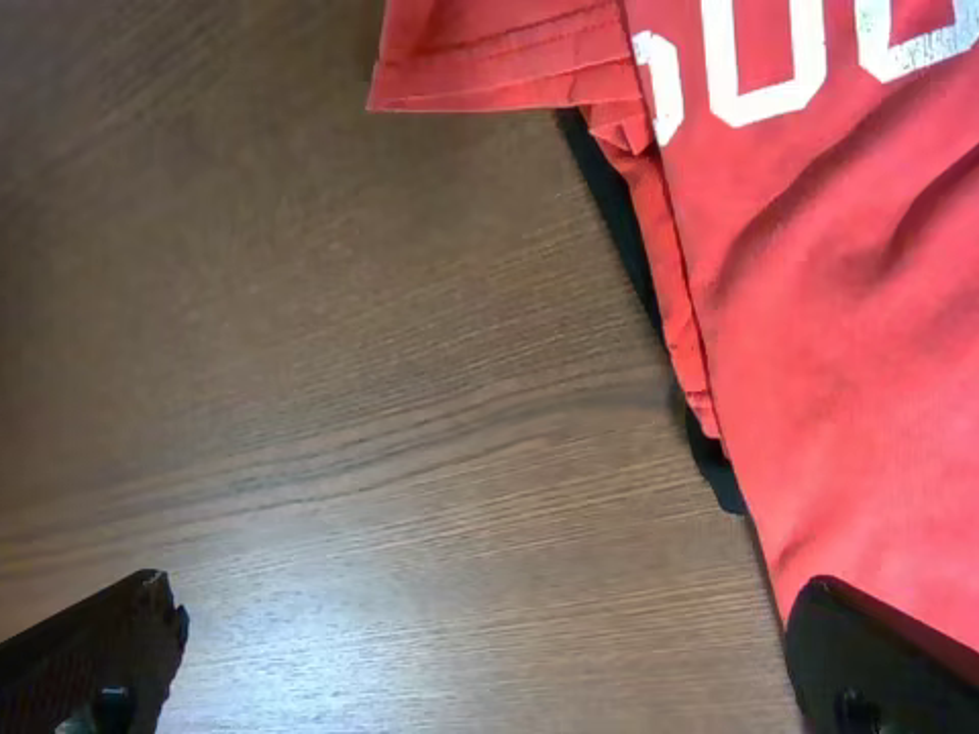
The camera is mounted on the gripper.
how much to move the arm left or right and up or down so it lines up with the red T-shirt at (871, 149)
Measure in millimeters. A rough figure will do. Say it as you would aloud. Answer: Ninety-seven millimetres right, then fifty-two millimetres up.
